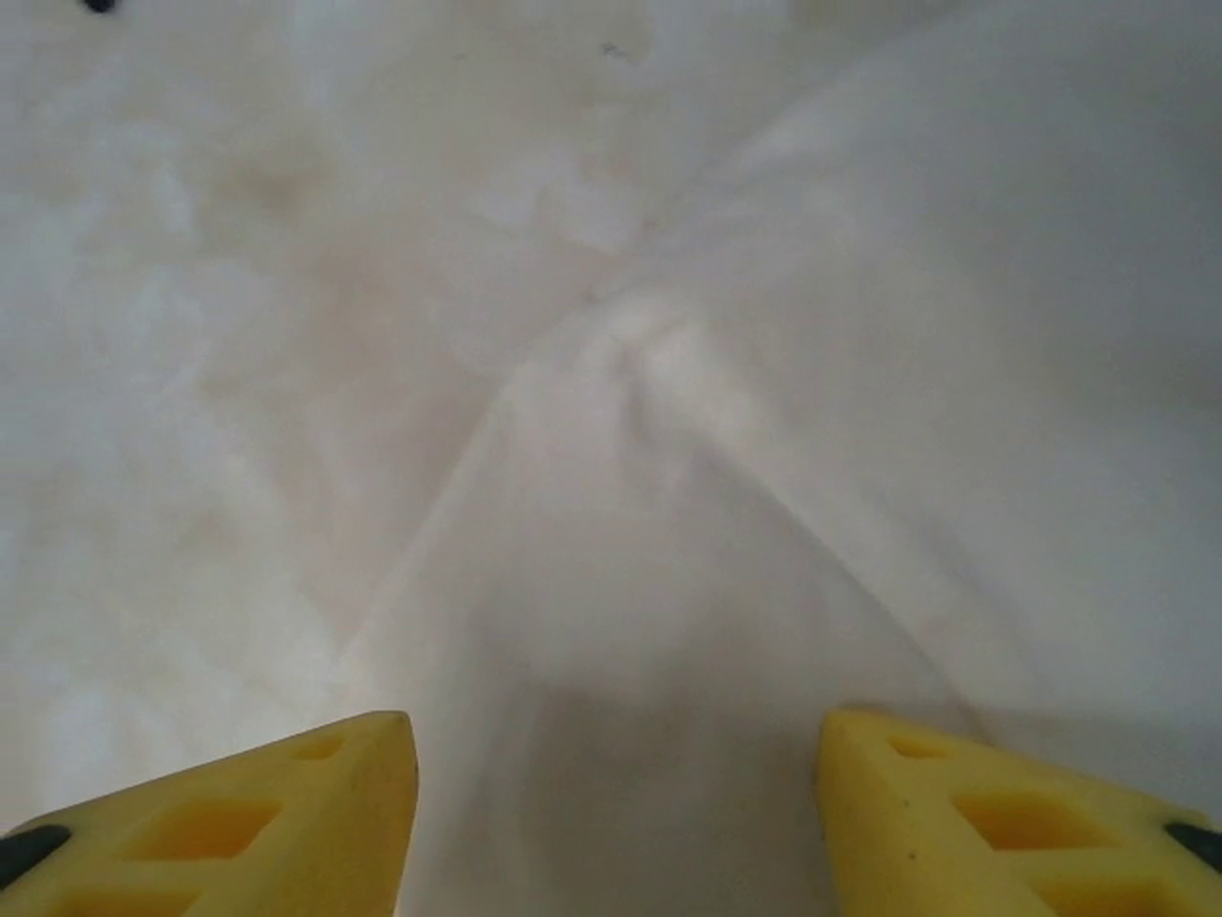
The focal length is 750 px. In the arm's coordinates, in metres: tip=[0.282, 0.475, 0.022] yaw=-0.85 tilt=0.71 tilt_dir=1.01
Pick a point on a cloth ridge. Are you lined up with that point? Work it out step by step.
Cloth ridge: pixel (640, 363)
Where the gripper would land, going straight down: (631, 741)
Gap right in the picture ≈ 0.002 m
Gap up in the picture ≈ 0.053 m
Picture right, in the arm's axes = (cos(yaw), sin(yaw)) = (cos(-0.85), sin(-0.85)) = (0.660, -0.751)
Picture up, in the arm's axes = (-sin(yaw), cos(yaw)) = (0.751, 0.660)
Move = gap right · picture right + gap up · picture up = 0.002 · (0.660, -0.751) + 0.053 · (0.751, 0.660) = (0.041, 0.033) m
New position = tip + move = (0.282, 0.475) + (0.041, 0.033) = (0.323, 0.508) m
Distance to move = √(0.041² + 0.033²) = 0.053 m
Lined up (within 0.02 m)? 0.053 ≥ 0.02, so no
